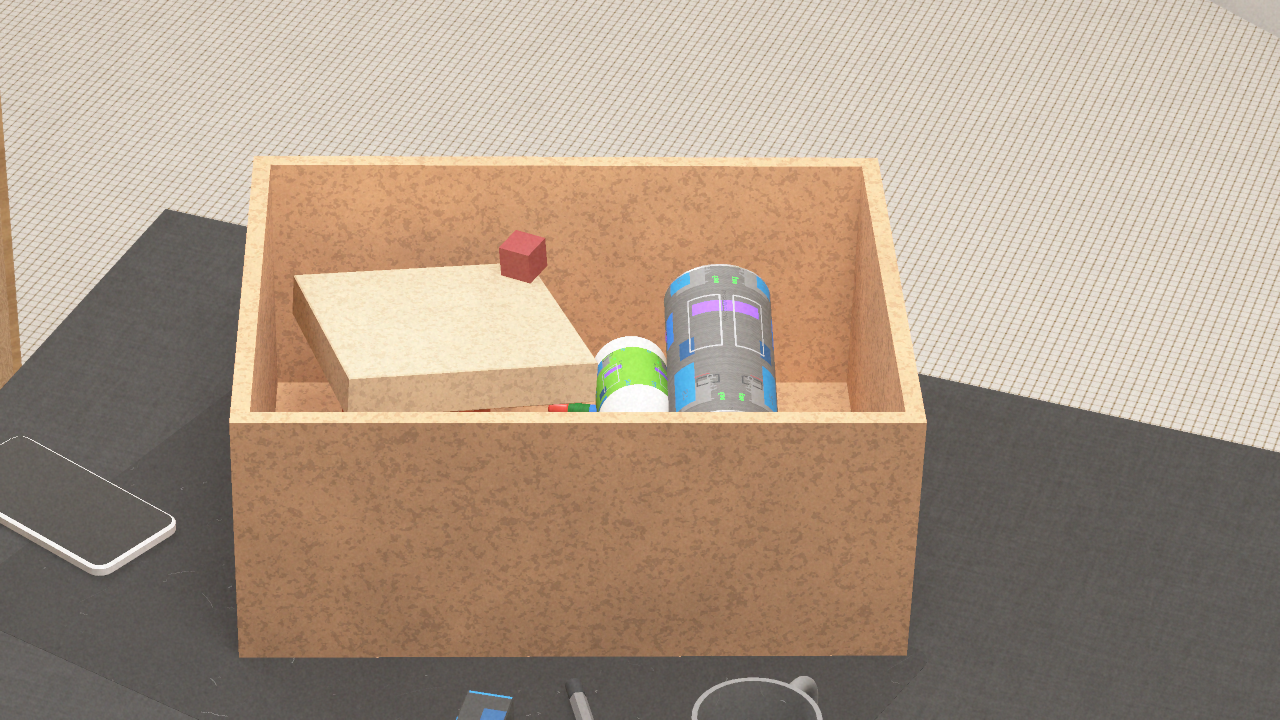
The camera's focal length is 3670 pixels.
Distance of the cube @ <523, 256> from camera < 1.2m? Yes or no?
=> No.
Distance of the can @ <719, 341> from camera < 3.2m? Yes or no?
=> Yes.
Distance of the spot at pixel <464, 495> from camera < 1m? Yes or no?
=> No.
